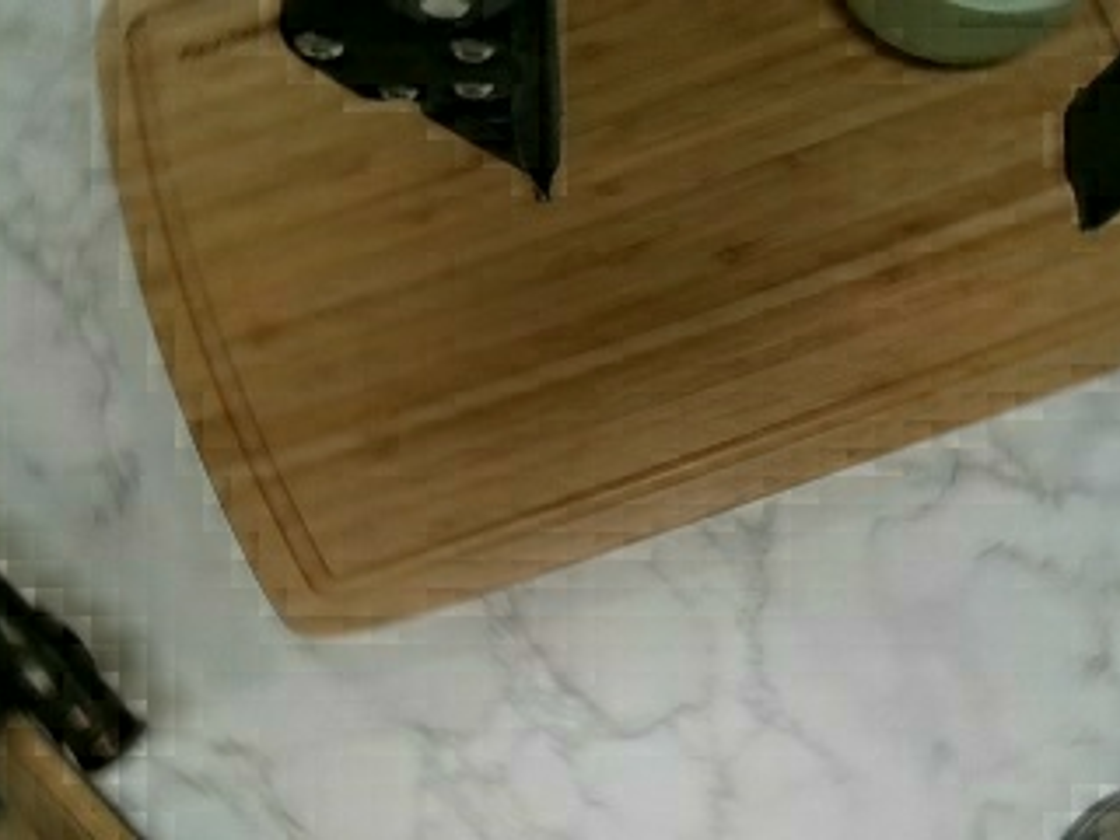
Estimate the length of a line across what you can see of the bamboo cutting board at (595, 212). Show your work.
Real size ≈ 39.9 cm
Edge pixels: (160, 337), (1093, 71)
Size in pixels = √((1093 − 160)² + (337 − 71)²) = 970 px
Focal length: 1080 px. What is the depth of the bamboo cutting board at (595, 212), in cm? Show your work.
Depth = focal length × real size / size in pixels = 1080 × 39.9 / 970 = 44.4 cm
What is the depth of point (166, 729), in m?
0.417
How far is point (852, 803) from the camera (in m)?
0.417
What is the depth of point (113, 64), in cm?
45.9
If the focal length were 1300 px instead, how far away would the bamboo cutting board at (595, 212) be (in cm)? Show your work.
Depth = focal length × real size / size in pixels = 1300 × 39.9 / 970 = 53.5 cm
